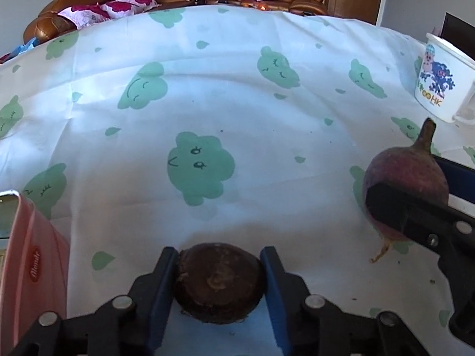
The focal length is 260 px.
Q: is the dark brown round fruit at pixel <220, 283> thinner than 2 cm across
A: no
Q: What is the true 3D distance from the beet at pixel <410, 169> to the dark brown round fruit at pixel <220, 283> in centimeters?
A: 9.5 cm
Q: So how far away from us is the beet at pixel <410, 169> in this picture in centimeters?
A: 8.9 cm
